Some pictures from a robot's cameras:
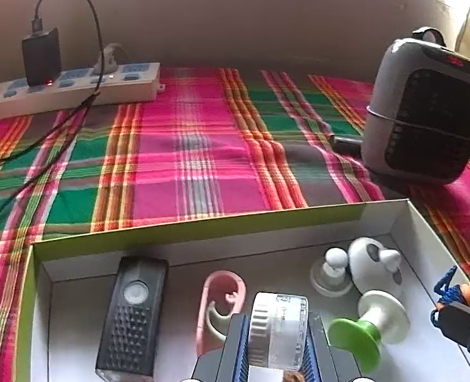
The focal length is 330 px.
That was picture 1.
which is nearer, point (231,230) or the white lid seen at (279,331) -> the white lid seen at (279,331)
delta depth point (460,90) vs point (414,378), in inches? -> 3.3 in
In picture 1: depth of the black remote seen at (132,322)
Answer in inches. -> 5.4 in
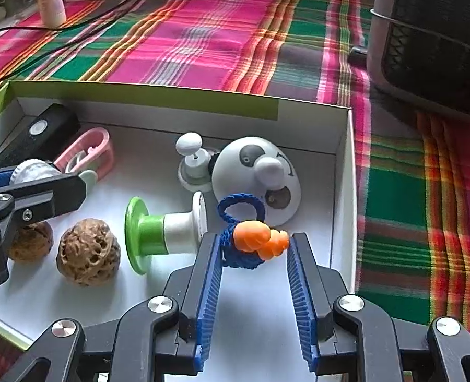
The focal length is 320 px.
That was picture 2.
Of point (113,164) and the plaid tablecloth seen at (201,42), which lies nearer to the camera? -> point (113,164)
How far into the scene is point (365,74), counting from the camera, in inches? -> 9.0 in
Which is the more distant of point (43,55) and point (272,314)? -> point (43,55)
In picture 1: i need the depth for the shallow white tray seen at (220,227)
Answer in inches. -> 7.1 in
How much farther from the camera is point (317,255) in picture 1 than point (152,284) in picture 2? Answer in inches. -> 2.7 in
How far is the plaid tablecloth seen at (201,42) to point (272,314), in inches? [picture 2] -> 9.1 in
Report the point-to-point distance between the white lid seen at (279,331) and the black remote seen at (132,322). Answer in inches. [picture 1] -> 3.0 in
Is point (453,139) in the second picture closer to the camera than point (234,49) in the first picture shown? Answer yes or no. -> yes
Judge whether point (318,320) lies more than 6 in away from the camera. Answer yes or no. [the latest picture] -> no
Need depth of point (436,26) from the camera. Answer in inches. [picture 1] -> 20.9 in
